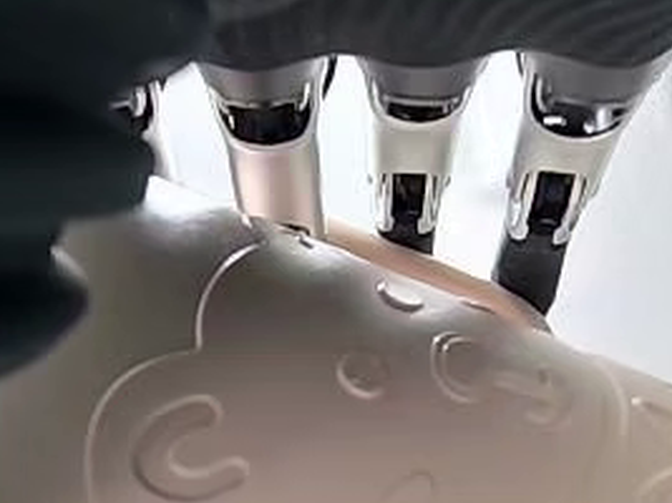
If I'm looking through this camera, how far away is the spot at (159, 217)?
4.2in

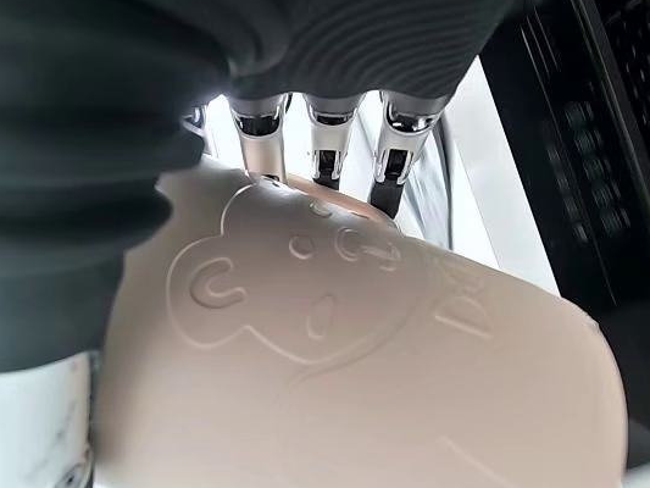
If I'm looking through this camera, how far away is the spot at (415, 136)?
5.5in

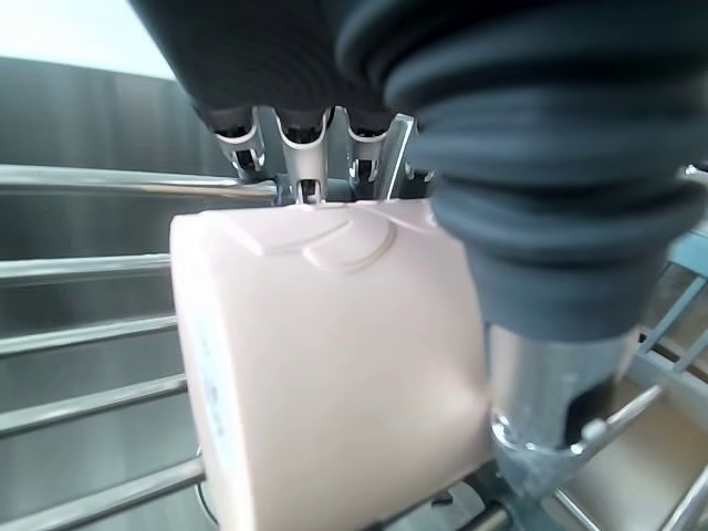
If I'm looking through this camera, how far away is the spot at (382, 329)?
2.8in

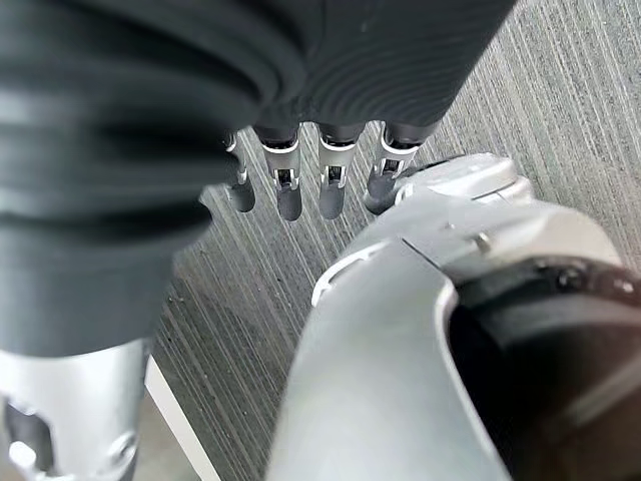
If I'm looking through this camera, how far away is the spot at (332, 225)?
25.1in

